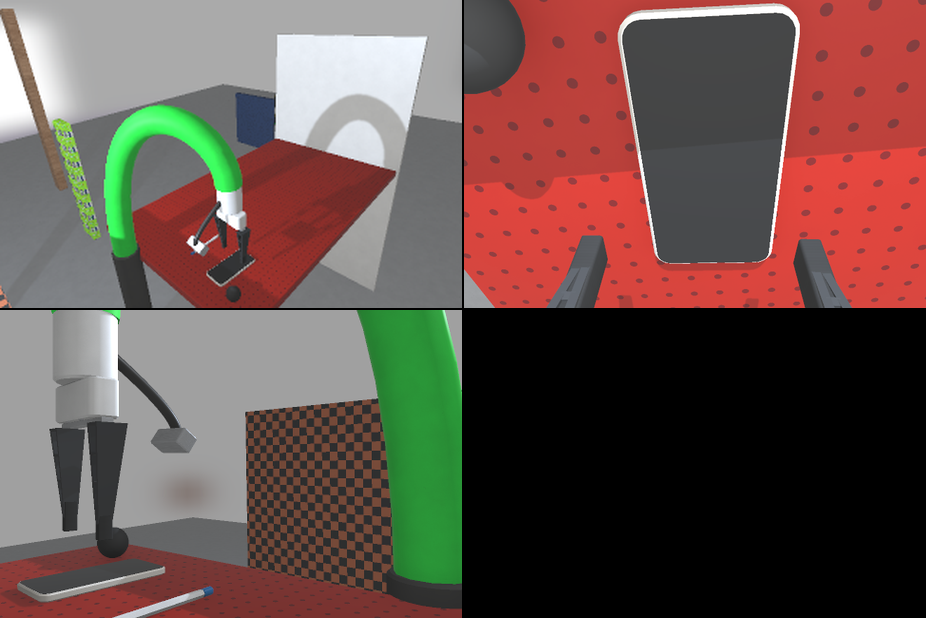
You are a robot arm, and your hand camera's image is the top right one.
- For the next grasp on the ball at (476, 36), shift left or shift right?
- Left.
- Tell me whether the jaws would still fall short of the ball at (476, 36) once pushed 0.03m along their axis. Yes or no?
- No.
